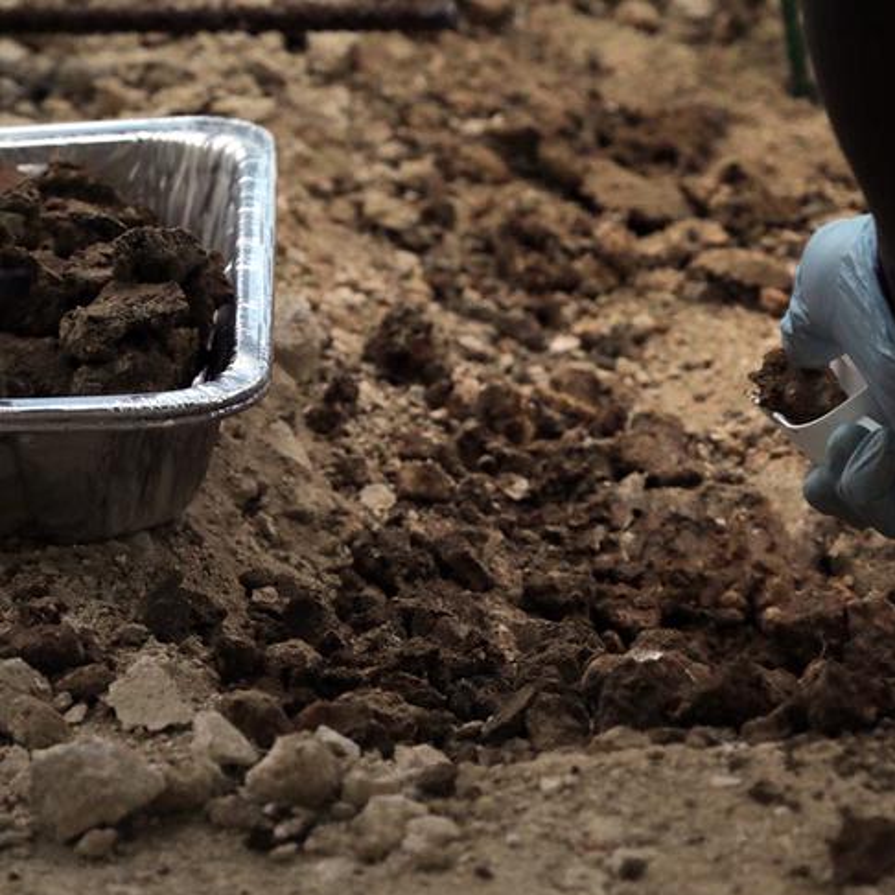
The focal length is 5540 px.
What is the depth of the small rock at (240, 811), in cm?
319.9
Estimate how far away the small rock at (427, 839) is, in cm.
315.3
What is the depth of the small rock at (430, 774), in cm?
322.3
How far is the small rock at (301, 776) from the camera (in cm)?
319.8
